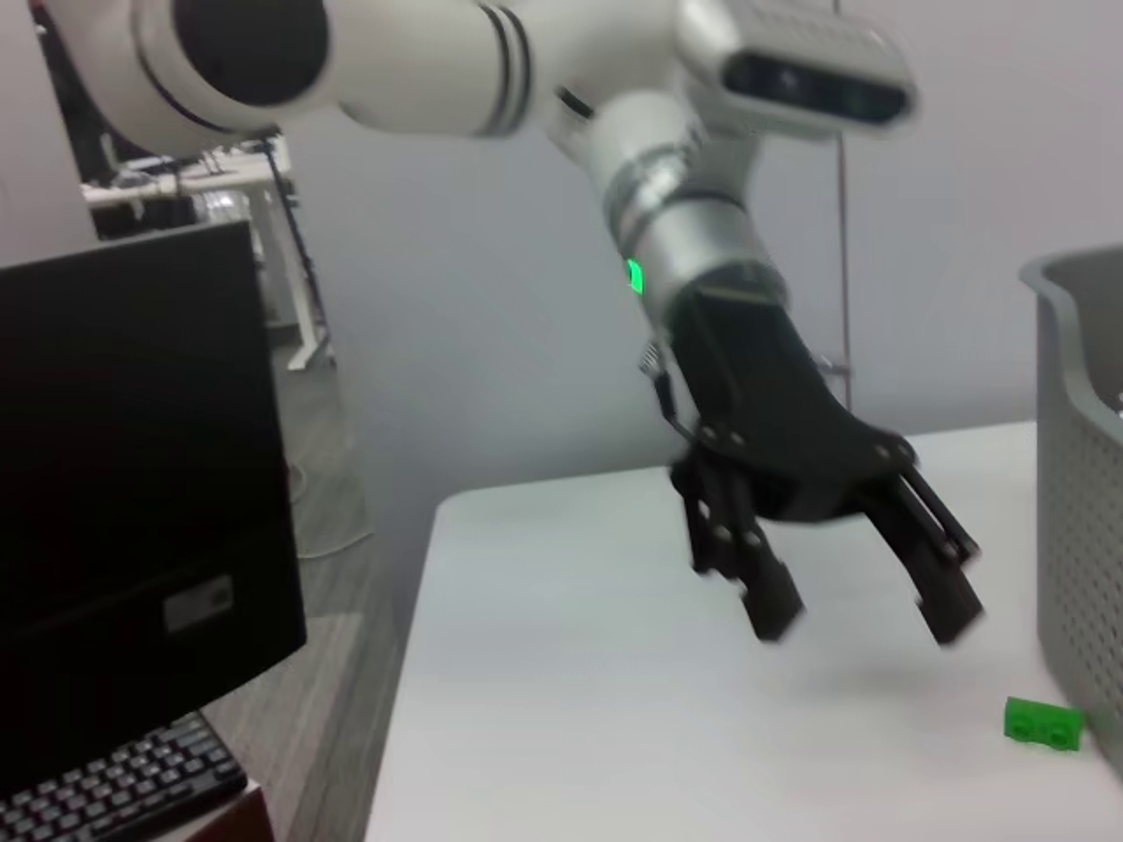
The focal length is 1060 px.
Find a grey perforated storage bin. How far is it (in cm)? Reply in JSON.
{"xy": [1074, 648], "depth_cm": 49.3}
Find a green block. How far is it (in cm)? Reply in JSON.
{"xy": [1043, 723], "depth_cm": 47.2}
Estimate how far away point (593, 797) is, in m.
0.48
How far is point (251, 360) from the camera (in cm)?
72.1
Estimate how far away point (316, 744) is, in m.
1.71
